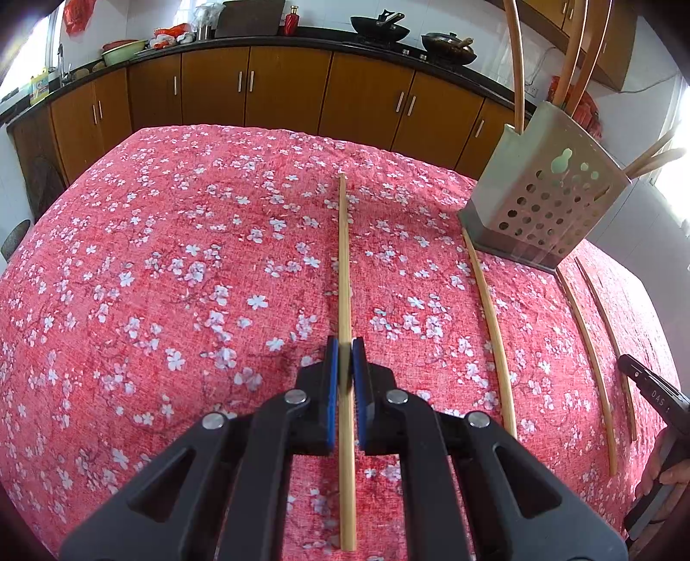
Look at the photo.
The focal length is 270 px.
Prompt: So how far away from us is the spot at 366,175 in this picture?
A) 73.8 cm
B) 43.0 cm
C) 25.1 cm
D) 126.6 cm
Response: C

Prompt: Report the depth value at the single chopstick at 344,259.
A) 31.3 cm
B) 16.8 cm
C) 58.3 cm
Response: B

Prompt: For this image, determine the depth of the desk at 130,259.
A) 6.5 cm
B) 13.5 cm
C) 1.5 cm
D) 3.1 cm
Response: B

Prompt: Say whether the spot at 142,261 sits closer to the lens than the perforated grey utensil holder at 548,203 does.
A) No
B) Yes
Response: B

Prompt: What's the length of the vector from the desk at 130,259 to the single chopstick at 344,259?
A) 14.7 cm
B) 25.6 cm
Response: A

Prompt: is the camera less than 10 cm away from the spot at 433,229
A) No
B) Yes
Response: A

